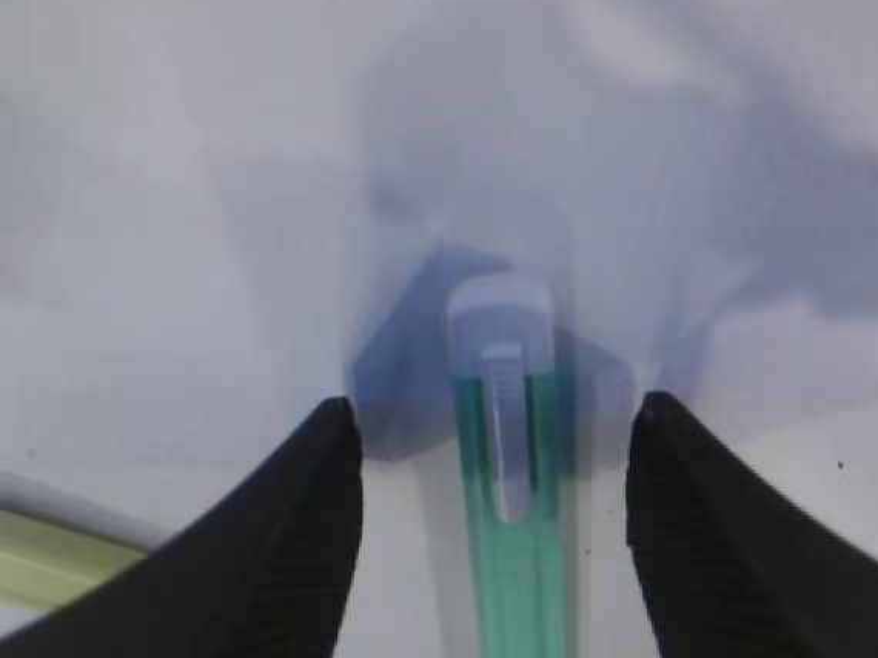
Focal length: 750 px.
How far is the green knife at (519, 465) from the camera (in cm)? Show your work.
True size ≈ 1.5 cm
Endpoints: (462, 470), (561, 463)
Size in the image = √((561 − 462)² + (470 − 463)²) = 99 px
Distance = focal length × true size / size in the image = 750 × 1.5 / 99 = 11.4 cm
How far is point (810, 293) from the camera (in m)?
0.114
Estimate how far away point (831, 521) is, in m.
0.132
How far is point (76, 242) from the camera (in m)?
0.113
